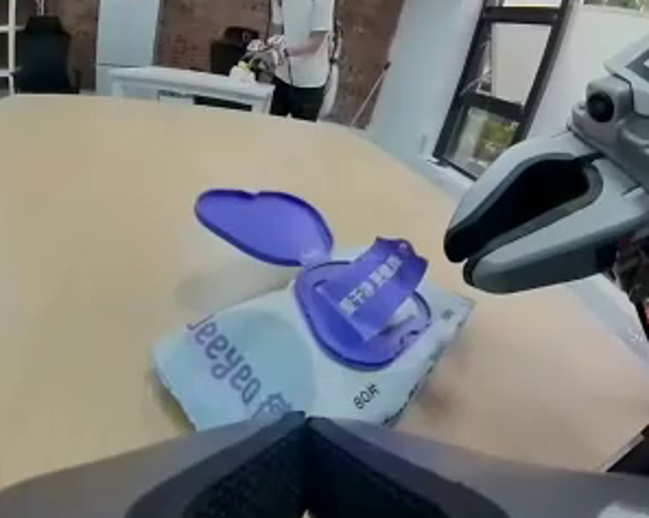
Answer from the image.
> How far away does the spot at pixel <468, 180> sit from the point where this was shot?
That's 294.8 cm.
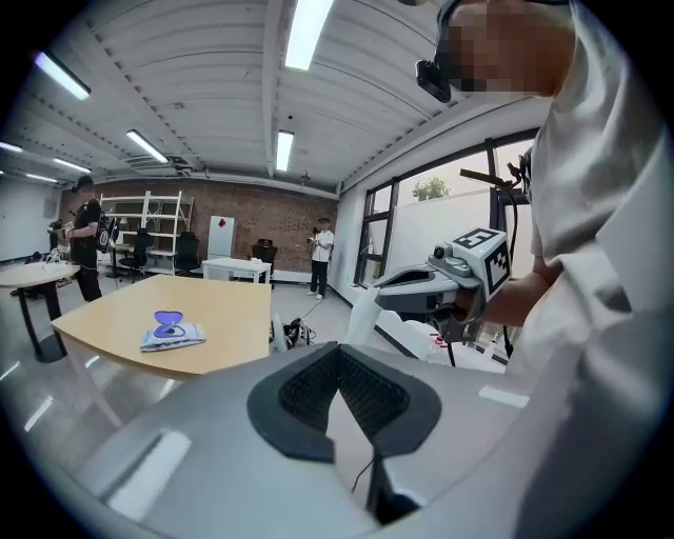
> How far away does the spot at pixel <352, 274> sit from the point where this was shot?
That's 381.2 cm.
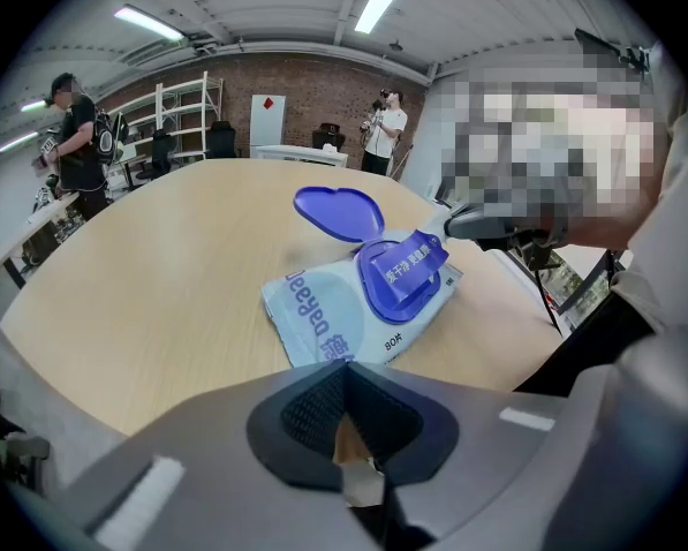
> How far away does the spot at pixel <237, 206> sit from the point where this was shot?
That's 30.2 cm.
